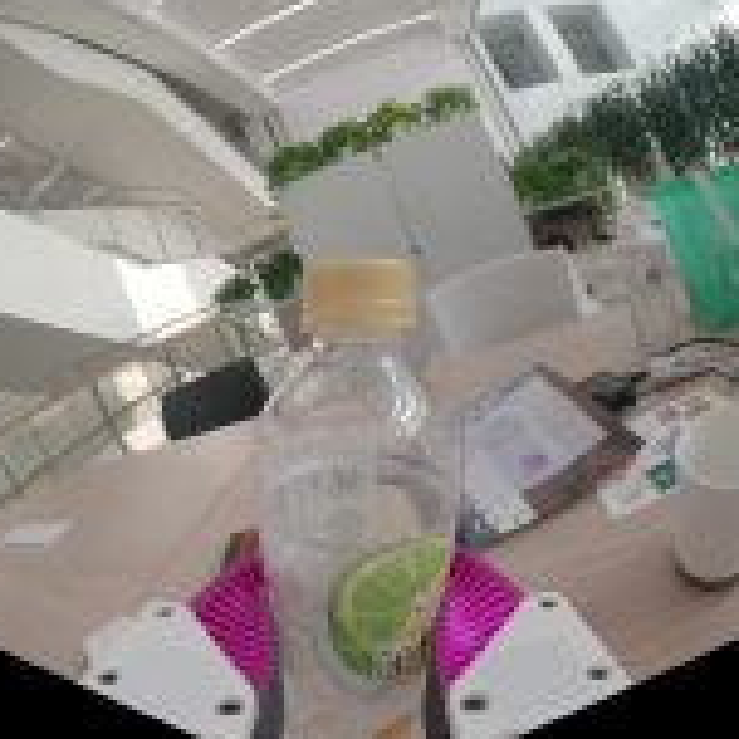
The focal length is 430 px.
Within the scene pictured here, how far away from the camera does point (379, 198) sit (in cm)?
280.0

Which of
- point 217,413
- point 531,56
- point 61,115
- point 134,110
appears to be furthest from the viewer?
point 531,56

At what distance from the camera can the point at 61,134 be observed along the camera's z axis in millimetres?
3418

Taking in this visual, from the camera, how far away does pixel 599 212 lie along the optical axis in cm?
279.6

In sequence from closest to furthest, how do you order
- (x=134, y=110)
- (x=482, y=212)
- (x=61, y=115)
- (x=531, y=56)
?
(x=482, y=212)
(x=61, y=115)
(x=134, y=110)
(x=531, y=56)

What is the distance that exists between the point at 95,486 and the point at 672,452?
1.42m

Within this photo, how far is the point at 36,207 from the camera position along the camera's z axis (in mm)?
3138

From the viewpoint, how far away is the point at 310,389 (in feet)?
0.35

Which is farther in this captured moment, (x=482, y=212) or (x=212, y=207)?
(x=212, y=207)

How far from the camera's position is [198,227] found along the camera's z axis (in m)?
5.73

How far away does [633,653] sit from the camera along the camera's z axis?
0.19 m

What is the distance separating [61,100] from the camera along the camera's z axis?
126.71 inches

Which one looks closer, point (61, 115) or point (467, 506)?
point (467, 506)

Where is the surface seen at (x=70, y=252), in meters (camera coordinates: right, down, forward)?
(-2.807, -1.124, 3.204)

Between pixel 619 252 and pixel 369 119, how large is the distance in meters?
2.81

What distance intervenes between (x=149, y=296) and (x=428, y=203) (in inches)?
122.27

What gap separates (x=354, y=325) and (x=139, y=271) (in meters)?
4.83

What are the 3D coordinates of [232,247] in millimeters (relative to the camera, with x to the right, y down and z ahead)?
(-2218, -2001, 6538)

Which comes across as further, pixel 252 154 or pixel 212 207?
pixel 252 154

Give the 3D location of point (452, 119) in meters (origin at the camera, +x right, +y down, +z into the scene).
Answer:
(0.585, -1.724, 2.561)

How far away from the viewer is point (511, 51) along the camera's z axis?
5.42m

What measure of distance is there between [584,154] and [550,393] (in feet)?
9.88

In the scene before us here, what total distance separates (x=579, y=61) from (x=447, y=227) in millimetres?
5462
